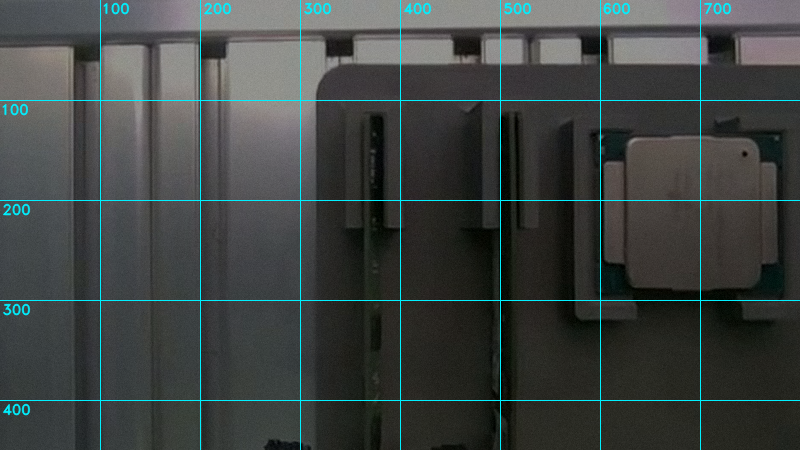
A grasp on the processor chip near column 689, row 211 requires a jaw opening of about 1.5in.
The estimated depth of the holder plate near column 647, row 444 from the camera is 7.8in.
